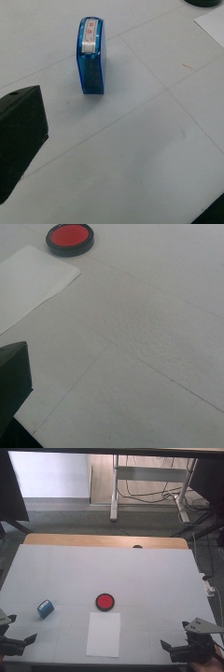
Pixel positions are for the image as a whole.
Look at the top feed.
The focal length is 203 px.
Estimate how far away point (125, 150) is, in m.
0.181
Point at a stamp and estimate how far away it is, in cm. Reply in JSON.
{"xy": [90, 55], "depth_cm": 15.9}
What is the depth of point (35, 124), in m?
0.081
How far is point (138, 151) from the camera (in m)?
0.181
